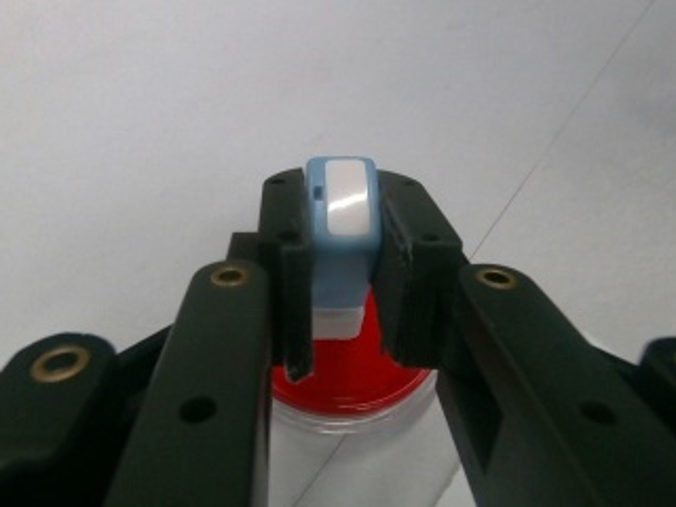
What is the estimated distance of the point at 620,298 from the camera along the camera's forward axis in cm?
18.5

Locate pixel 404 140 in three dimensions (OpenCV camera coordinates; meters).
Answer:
(0.031, -0.054, 0.220)

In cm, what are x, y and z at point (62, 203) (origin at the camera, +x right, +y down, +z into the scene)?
(-11.1, -2.0, 17.7)

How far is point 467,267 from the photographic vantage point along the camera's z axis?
0.274ft

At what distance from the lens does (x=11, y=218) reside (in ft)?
0.56

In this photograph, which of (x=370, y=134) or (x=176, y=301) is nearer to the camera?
(x=176, y=301)

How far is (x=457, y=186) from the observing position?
20.7cm

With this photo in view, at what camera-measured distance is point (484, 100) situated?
24.3cm

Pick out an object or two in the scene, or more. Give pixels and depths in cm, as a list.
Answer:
- red dish [351,383]: 14.0 cm

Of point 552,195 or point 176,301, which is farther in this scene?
point 552,195

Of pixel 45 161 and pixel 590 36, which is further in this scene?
pixel 590 36

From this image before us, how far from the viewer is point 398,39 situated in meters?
0.27

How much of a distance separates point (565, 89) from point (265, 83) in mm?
161

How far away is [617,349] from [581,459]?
0.15m

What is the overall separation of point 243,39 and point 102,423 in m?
0.24

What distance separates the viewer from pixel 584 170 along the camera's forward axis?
0.731ft

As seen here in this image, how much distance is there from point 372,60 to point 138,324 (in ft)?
0.60

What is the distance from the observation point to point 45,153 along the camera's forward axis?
0.623ft
